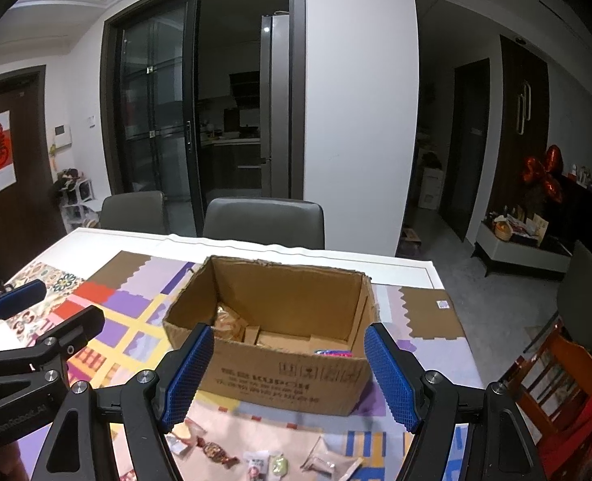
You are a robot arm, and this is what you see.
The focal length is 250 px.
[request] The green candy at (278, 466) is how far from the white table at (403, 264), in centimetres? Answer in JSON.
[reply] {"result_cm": 56.6}
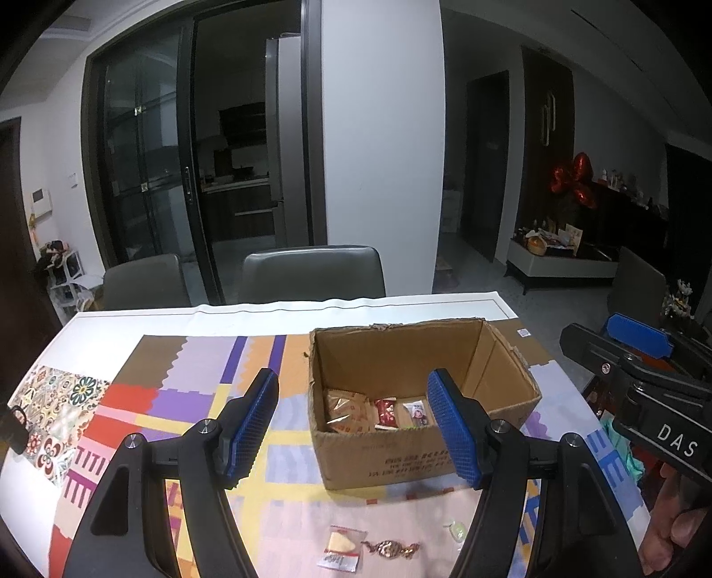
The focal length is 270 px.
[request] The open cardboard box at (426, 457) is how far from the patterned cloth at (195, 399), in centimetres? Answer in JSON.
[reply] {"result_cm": 38.3}
